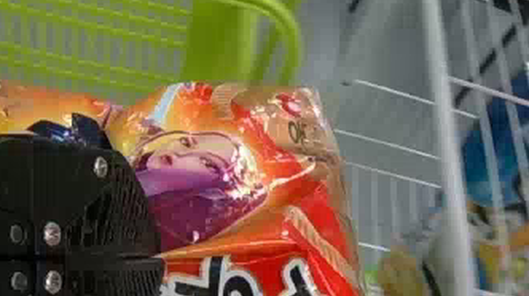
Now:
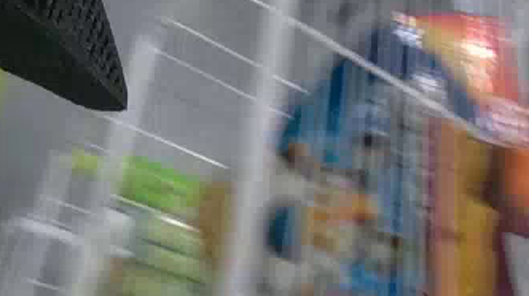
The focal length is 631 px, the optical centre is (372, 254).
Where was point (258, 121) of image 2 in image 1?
[451, 158]
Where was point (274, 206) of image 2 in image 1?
hidden
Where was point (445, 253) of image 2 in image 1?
out of view
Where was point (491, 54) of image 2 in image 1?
out of view
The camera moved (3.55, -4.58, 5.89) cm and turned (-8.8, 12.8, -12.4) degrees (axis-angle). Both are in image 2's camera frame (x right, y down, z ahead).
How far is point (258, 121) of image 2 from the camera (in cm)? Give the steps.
Match in image 1: (451, 158)
Lens distortion: small
With the camera's turn undone = (451, 158) rotated by (8.8, -12.8, 12.4) degrees = (341, 62)
Disparity in x = 341 − 258 = 83 px
Pixels from centre = 341 − 372 = -31 px
Depth = (focal length × move right − pixels from centre × move ahead) ÷ disparity = (631 × 3.55 − (-31) × 5.89) ÷ 83 = (2240.05 − (-182.59)) ÷ 83 = 2422.64 ÷ 83 = 29.2 cm
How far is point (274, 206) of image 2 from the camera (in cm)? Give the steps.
Match in image 1: hidden, so can't triangulate
Depth by eye ≈ 49.9 cm
